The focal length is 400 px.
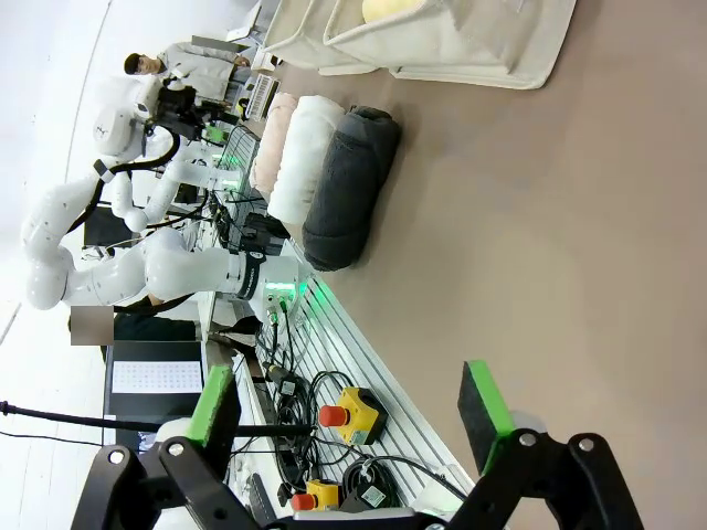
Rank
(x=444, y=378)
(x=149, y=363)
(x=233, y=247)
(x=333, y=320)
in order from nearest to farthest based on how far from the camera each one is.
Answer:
(x=444, y=378) < (x=333, y=320) < (x=149, y=363) < (x=233, y=247)

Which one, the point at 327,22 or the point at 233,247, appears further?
the point at 233,247

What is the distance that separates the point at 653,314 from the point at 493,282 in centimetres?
14.4

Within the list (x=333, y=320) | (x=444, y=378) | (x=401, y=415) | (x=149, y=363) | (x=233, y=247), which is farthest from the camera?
(x=233, y=247)

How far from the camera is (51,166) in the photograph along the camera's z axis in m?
3.50

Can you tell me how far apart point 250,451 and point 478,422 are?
1153 mm

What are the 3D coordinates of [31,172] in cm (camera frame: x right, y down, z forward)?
(-366.3, -113.5, 340.2)

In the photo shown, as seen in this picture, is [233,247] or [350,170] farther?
[233,247]

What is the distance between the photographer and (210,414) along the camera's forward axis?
0.12m

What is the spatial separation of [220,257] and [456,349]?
75.5 centimetres

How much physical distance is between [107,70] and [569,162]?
483.4cm

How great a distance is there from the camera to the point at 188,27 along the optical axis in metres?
3.70

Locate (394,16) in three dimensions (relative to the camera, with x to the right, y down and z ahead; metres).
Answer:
(0.033, -0.206, 0.277)

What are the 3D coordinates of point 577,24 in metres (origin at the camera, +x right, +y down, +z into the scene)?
(0.192, -0.214, 0.262)

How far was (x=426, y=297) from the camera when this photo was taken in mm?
399

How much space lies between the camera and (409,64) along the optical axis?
40.1 centimetres

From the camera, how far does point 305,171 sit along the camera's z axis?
0.61 meters

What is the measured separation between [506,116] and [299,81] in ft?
2.33

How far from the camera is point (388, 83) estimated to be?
0.53m

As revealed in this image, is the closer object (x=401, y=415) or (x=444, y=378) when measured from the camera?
(x=444, y=378)

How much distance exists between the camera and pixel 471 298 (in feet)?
1.13

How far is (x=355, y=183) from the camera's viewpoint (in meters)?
0.47

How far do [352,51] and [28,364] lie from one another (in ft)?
11.85
